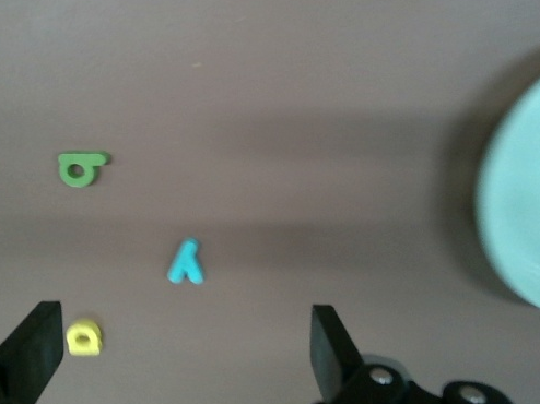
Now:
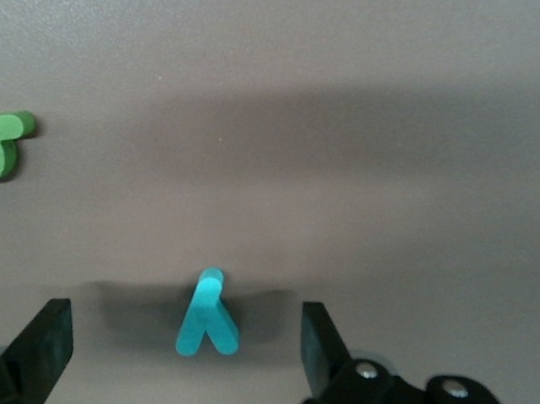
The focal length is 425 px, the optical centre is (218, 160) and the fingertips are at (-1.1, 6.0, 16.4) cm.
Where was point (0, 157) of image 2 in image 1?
[91, 174]
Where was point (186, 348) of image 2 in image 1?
[174, 279]
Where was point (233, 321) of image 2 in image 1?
[201, 266]
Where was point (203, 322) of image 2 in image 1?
[184, 266]
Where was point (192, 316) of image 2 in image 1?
[179, 261]
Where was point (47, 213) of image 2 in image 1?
[110, 203]
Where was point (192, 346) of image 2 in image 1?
[178, 278]
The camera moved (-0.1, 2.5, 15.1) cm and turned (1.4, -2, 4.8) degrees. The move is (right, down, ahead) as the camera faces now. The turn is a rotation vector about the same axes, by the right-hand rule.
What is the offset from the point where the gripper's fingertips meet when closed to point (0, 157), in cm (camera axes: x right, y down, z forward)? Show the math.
Match in image 1: (91, 174)
Lens distortion: small
Without the rotation = (91, 174) rotated by (-1.4, 2, -4.8) degrees = (109, 194)
Shift in x = 109 - 0 = 109 px
Pixels from centre = 109 - 218 = -109 px
Depth = (focal length · move right - pixels from centre · move ahead) / shift = (425 · (-0.1) - (-109) · 15.1) / 109 = (-42.5 - (-1645.9)) / 109 = 1603.4 / 109 = 14.7 cm
Right of the camera = (x - centre x) · depth / focal length = (0 - 218) · 14.7 / 425 = -7.5 cm
Down from the camera = (y - centre y) · depth / focal length = (157 - 160) · 14.7 / 425 = -0.1 cm
From the fingertips = (right, down, depth) - fingertips = (-7.5, -0.1, 14.7) - (-1.1, 6.0, 16.4) = (-6.4, -6.1, -1.7) cm
Between the fingers? no
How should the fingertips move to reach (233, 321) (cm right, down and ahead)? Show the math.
Match in image 1: (201, 266)
Lens distortion: small
Without the rotation = (201, 266) rotated by (-1.4, 2, -4.8) degrees = (225, 277)
Shift in y = 277 - 321 = -44 px
Pixels from centre = 277 - 160 = 117 px
Depth = (focal length · move down - pixels from centre · move ahead) / shift = (425 · 2.5 - 117 · 15.1) / (-44) = (1062.5 - 1766.7) / (-44) = -704.2 / (-44) = 16.0 cm
Right of the camera = (x - centre x) · depth / focal length = (233 - 218) · 16.0 / 425 = 0.6 cm
Down from the camera = (y - centre y) · depth / focal length = (321 - 160) · 16.0 / 425 = 6.1 cm
From the fingertips = (right, down, depth) - fingertips = (0.6, 6.1, 16.0) - (-1.1, 6.0, 16.4) = (1.7, 0.1, -0.4) cm
Between the fingers? yes
